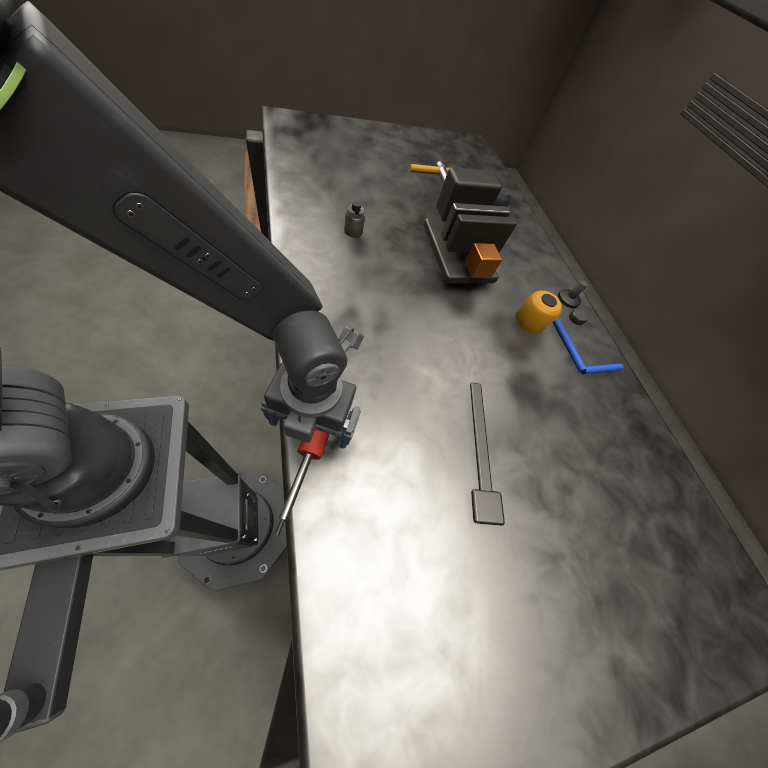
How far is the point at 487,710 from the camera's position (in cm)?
37.7

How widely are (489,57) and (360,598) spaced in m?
3.223

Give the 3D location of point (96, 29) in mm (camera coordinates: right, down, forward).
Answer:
(-1603, -1977, 1760)

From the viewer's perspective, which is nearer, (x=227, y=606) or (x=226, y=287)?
(x=226, y=287)

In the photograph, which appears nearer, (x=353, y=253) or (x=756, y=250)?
(x=353, y=253)

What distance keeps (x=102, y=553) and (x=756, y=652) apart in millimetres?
997

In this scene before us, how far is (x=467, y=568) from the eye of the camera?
446mm

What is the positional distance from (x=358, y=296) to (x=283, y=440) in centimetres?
32.8

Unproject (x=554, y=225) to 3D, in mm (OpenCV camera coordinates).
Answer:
(1405, -1306, 2599)

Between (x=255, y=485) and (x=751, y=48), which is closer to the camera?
(x=255, y=485)

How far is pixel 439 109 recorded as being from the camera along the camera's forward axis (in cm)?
242.3

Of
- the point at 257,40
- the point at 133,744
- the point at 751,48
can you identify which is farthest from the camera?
the point at 257,40

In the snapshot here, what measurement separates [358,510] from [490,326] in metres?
0.464

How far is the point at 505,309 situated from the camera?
0.714 meters

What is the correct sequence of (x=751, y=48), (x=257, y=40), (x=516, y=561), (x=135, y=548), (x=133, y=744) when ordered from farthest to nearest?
(x=257, y=40) → (x=751, y=48) → (x=133, y=744) → (x=135, y=548) → (x=516, y=561)

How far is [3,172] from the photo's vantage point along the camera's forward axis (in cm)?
13.5

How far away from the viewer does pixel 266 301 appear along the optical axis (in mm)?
266

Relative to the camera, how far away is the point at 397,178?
881 millimetres

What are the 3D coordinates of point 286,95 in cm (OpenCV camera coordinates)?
(-67.1, -198.5, 217.1)

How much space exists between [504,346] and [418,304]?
0.200m

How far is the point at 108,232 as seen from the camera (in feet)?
0.562

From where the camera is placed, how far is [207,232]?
0.641 feet

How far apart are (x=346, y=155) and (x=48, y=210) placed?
0.923 meters
